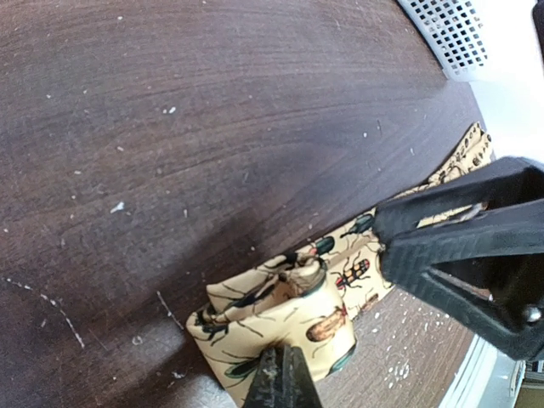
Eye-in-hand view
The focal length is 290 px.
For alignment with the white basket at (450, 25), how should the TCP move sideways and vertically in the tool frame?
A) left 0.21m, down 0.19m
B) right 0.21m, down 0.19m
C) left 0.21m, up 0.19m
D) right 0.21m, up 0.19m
D
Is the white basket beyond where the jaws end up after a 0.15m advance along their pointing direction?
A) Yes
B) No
A
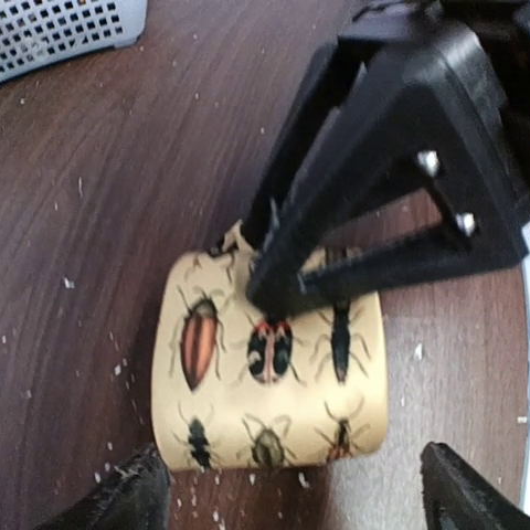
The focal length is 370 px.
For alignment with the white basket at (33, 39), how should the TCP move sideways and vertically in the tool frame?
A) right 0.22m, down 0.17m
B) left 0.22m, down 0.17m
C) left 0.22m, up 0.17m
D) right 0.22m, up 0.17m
C
